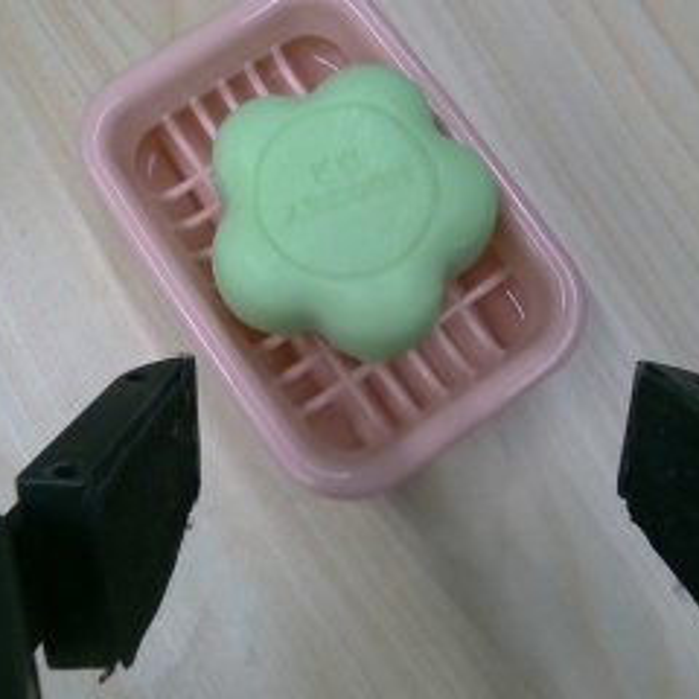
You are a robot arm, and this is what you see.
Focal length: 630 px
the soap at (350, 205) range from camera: 12.8 centimetres
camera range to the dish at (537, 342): 14.5 centimetres
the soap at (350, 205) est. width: 5.8 centimetres
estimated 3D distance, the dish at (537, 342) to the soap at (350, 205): 5.4 centimetres
